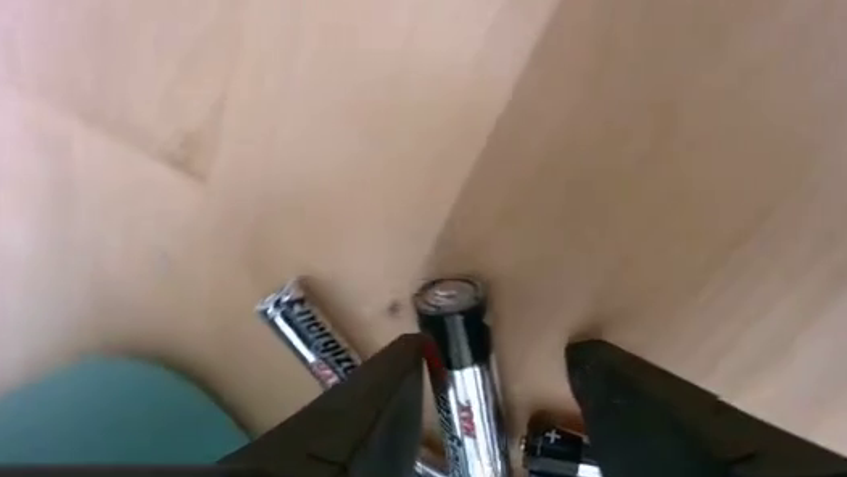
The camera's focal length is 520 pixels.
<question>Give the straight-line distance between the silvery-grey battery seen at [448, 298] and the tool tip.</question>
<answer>Approximately 26 mm</answer>
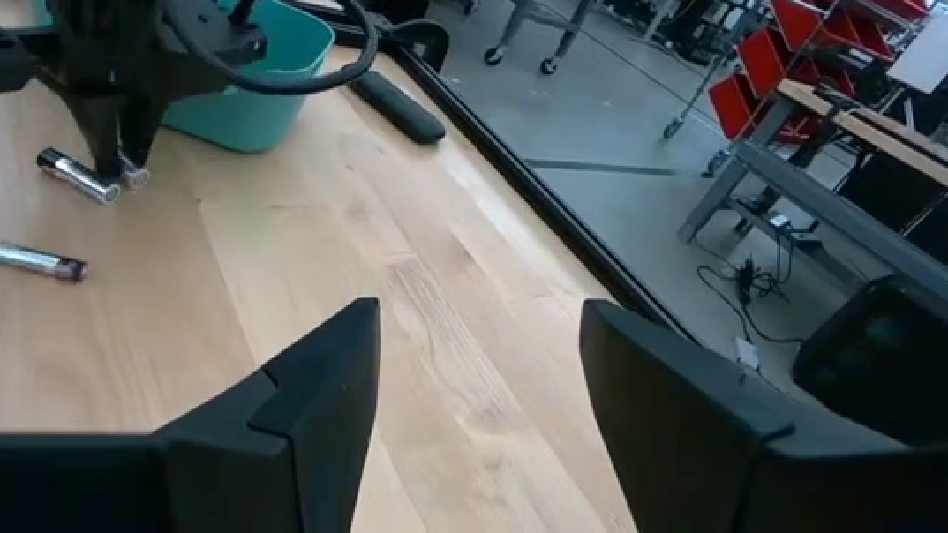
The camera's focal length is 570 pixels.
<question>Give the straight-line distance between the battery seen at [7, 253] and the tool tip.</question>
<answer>Approximately 280 mm</answer>
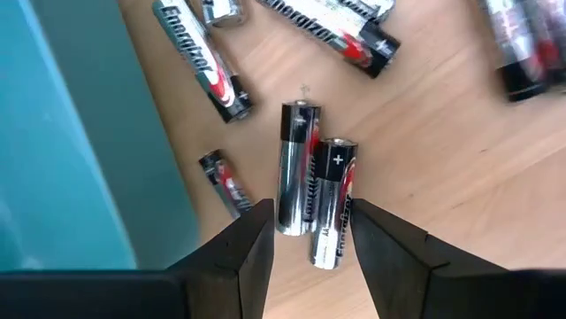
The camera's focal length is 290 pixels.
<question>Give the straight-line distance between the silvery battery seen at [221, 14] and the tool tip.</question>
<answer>Approximately 77 mm</answer>
